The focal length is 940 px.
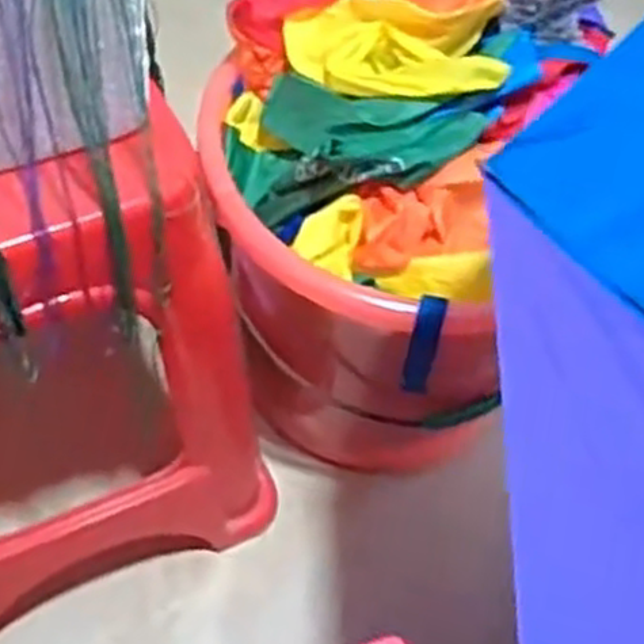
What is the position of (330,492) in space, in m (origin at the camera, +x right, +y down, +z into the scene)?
(0.005, 0.172, 0.996)

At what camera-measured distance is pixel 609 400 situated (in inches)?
20.64

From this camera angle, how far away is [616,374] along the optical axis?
536mm

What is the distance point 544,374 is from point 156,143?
0.277m

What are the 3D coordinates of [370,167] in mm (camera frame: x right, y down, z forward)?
(38, -124, 760)

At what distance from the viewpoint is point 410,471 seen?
97.5cm

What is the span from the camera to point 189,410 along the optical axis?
79.7 centimetres

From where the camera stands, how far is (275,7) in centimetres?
87.3

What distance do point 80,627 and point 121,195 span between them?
47.4cm

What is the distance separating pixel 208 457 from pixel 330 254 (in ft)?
0.760

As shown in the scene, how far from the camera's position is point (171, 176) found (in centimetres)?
61.0

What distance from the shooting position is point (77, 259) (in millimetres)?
597

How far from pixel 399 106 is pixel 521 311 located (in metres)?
0.352

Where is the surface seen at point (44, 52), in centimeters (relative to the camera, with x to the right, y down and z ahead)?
(-16.0, -15.7, 52.0)

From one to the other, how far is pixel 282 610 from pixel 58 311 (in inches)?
17.99

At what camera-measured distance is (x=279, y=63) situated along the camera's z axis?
87.3 cm

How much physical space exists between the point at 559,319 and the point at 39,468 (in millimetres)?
574

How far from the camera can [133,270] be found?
2.066ft
